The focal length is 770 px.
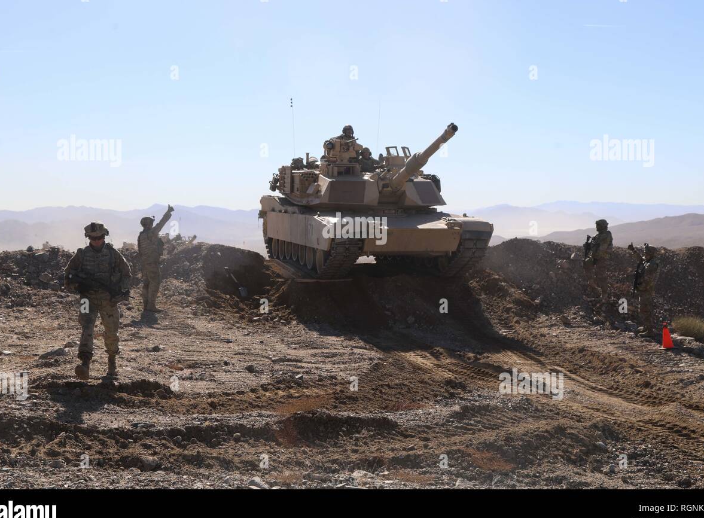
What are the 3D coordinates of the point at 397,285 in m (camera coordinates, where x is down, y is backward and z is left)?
(0.55, -15.90, -0.94)

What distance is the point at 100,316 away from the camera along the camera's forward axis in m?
8.99

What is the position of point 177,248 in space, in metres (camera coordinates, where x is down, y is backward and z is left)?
(-0.27, -19.66, 4.46)

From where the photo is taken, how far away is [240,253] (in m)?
19.6

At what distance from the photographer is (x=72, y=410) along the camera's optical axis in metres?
7.73

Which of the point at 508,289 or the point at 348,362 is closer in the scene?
the point at 348,362

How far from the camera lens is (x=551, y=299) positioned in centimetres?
1638

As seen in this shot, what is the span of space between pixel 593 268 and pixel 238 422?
1025 centimetres

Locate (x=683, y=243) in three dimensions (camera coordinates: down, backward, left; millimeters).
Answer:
(-1237, -59687, -25891)

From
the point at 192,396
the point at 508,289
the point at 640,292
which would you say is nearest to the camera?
the point at 192,396

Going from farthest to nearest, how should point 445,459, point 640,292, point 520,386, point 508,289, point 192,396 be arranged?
1. point 508,289
2. point 640,292
3. point 520,386
4. point 192,396
5. point 445,459

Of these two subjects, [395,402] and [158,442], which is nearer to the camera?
[158,442]

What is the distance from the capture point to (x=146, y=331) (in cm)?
1307

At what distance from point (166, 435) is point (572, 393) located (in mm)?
5528

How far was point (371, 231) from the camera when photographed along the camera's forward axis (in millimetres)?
15036

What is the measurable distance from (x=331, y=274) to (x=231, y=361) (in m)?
5.15

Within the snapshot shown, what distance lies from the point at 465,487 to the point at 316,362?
5.22 metres

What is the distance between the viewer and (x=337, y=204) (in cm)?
1673

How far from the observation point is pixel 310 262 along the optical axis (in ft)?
56.7

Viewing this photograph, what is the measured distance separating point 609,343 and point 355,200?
613 centimetres

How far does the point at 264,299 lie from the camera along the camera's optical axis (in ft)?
54.8

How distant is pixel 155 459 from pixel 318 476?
4.69ft

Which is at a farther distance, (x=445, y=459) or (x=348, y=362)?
(x=348, y=362)
